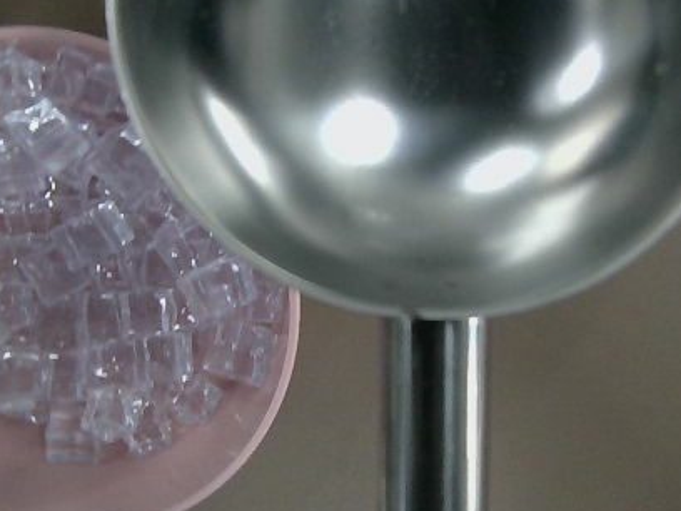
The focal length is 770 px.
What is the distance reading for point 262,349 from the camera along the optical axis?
325mm

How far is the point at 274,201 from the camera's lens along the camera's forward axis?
0.131 m

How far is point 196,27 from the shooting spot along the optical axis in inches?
5.22

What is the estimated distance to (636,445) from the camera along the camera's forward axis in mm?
381

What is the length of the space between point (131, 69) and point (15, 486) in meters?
0.267

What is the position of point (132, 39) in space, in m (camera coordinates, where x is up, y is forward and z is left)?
(0.035, 0.127, 0.034)

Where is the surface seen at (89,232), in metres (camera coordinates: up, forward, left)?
(0.010, 0.329, 0.106)

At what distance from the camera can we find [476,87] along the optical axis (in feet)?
0.444

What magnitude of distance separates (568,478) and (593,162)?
297 mm

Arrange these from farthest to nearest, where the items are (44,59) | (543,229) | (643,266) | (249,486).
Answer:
(249,486) → (643,266) → (44,59) → (543,229)

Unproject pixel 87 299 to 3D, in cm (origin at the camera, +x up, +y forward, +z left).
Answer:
(-1.9, 34.0, 11.0)

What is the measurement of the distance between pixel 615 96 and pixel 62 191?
25.4cm

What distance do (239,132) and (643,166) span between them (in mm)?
69

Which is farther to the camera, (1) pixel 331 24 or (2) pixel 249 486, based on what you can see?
(2) pixel 249 486

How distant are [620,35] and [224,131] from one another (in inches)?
2.79

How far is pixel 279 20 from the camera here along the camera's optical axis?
0.136m

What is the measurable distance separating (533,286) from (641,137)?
3.4 centimetres

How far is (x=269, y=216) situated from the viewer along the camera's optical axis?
0.129 metres

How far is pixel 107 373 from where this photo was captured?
347 mm

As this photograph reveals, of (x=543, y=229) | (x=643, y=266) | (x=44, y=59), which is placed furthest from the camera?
(x=643, y=266)

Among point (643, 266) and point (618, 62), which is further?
point (643, 266)

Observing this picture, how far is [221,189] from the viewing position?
0.129 m
